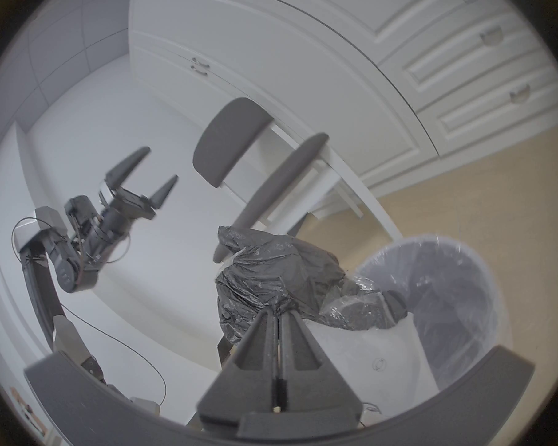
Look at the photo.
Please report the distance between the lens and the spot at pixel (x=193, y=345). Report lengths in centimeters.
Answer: It's roughly 66.9 cm from the lens.
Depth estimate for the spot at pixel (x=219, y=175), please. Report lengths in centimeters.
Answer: It's about 64.0 cm away.
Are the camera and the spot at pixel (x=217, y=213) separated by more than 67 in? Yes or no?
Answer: No.
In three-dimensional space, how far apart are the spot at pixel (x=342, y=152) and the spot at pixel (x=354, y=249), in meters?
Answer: It comes to 0.410 m.
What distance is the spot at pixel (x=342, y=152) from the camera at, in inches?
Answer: About 24.0 in from the camera.
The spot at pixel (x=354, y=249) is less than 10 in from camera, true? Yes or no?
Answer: No.
